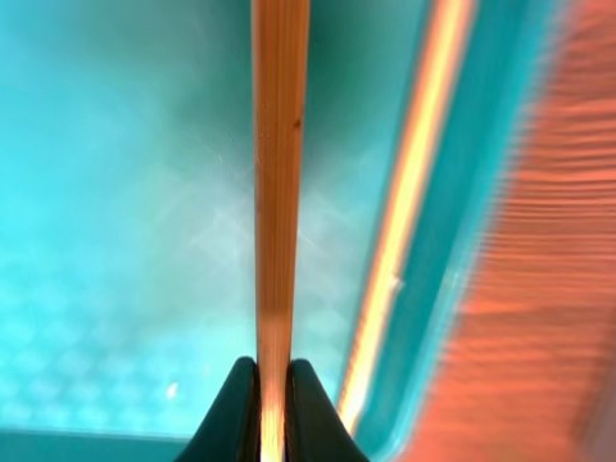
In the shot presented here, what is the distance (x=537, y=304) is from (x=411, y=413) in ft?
0.198

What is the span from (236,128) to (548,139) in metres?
0.086

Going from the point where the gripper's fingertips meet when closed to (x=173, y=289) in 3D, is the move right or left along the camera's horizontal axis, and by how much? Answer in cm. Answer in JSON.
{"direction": "left", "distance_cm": 3.8}

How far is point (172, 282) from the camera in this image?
139 mm

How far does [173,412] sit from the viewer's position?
0.176 meters

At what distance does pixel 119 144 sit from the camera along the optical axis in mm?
113

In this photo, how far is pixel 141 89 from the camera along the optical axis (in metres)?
0.105

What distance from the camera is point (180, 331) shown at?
15.1 cm

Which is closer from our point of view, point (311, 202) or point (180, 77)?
point (180, 77)

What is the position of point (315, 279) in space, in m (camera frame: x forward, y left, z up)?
(0.140, -0.002, -0.016)

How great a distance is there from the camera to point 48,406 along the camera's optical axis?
0.563 ft

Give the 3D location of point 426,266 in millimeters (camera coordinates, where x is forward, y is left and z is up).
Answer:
(135, -37, -11)

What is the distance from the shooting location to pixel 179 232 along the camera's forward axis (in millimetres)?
129

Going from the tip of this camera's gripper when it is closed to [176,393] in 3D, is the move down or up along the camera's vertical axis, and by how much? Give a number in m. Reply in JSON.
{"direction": "down", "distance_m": 0.033}

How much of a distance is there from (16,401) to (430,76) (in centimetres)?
20.4

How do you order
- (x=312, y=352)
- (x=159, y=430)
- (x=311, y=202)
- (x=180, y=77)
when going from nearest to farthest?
(x=180, y=77), (x=311, y=202), (x=312, y=352), (x=159, y=430)

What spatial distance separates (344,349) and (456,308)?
0.043 metres

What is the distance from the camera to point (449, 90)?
10.9 cm

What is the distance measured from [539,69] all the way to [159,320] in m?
0.139

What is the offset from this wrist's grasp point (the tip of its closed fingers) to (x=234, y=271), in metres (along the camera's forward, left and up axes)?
(0.043, 0.016, 0.021)

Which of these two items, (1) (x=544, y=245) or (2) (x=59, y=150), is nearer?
(2) (x=59, y=150)

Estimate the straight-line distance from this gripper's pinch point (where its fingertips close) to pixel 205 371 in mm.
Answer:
78

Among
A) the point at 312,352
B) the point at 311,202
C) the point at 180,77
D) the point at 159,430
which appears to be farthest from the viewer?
the point at 159,430

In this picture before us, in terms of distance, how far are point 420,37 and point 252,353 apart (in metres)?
0.119

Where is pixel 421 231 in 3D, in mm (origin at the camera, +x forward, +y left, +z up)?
(131, -34, 0)

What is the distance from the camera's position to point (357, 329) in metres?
0.152
